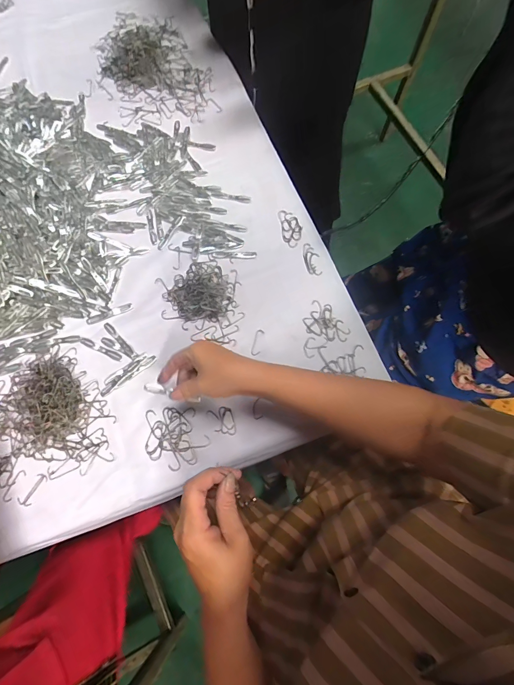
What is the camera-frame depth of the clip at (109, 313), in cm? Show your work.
Opposite edges: (86, 320), (131, 304)
Actual span across the view ≈ 7.3 cm
Span in the image = sqrt((131 - 86)^2 + (320 - 304)^2) = 48 px
Focal length ≈ 340 px
Depth = focal length * actual span / span in the image = 340 * 7.3 / 48 = 51.7 cm
